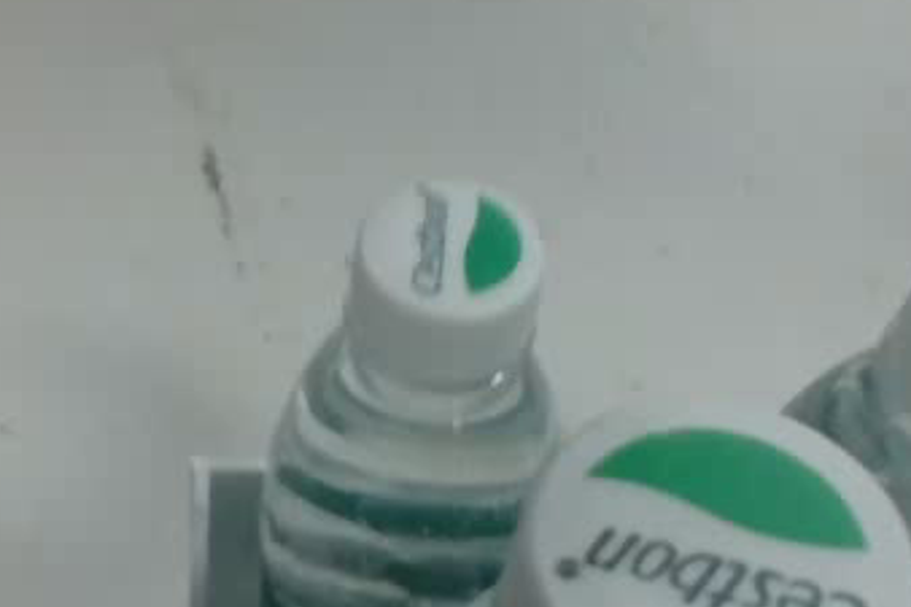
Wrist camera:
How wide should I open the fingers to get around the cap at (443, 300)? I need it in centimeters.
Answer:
The real width of the cap at (443, 300) is roughly 3.1 centimeters.
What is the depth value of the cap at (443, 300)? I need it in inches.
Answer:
The camera sees the cap at (443, 300) at a depth of 10.6 inches.
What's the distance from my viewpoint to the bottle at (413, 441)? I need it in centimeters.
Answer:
The bottle at (413, 441) appears at a camera distance of 29.6 centimeters.
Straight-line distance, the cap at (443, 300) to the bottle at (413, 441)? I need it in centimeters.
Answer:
Taking depth into account, the cap at (443, 300) and the bottle at (413, 441) are 3.6 centimeters apart.
